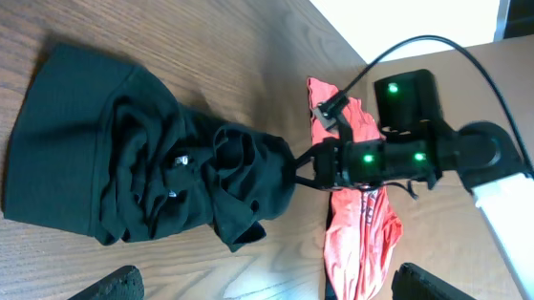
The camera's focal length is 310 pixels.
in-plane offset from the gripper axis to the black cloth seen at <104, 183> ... 5.9 in left and 2.5 in down
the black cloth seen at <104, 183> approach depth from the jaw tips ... 7.0 in
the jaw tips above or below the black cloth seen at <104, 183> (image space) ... below
